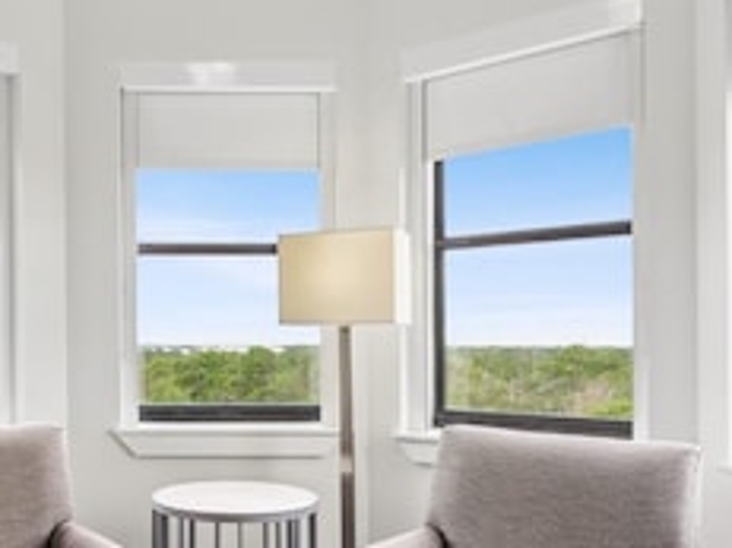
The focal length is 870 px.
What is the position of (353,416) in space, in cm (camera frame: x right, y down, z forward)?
(-7, 53, 325)

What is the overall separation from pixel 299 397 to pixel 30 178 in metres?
1.37

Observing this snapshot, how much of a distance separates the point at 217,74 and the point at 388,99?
0.66 meters

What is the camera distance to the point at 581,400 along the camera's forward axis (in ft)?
10.7

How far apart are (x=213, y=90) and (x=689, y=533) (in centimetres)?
222

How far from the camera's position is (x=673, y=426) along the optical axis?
9.76 feet

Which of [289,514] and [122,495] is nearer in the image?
[289,514]

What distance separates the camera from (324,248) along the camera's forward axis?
9.37 feet

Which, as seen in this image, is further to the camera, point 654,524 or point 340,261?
point 340,261

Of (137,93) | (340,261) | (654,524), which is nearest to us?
(654,524)

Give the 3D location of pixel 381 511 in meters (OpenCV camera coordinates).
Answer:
(0.04, 0.93, 3.41)

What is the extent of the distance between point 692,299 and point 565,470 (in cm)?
82

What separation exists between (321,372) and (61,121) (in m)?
1.41

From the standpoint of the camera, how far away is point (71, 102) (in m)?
3.28

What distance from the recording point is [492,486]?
2.51 meters

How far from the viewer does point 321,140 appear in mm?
3518

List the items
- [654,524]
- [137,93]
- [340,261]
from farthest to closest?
[137,93]
[340,261]
[654,524]

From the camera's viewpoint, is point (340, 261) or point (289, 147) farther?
point (289, 147)

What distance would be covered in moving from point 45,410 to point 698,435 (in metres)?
2.17

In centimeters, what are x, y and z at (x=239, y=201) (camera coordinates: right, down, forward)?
(-53, -29, 353)

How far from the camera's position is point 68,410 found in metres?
3.17

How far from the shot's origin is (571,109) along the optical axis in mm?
3245

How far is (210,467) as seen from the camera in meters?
3.27
